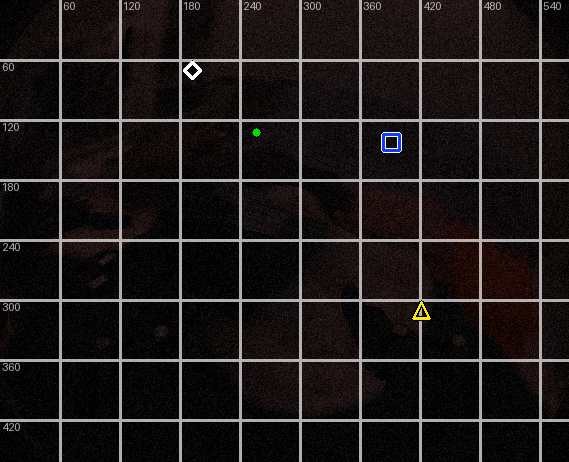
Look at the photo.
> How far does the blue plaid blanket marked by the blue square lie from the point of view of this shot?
85.1 centimetres.
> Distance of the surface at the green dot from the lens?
107.1 centimetres.
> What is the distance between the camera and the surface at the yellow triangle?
20.7 centimetres.
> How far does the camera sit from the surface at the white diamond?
273.5 centimetres.
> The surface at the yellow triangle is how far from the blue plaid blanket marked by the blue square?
87.9 centimetres.
